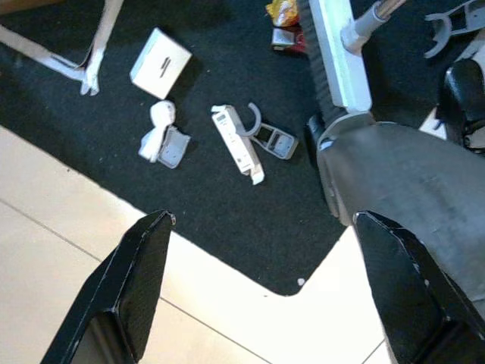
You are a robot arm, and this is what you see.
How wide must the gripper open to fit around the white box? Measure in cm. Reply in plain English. Around 7.9 centimeters across.
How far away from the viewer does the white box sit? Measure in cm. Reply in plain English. Its depth is about 54.9 centimeters.
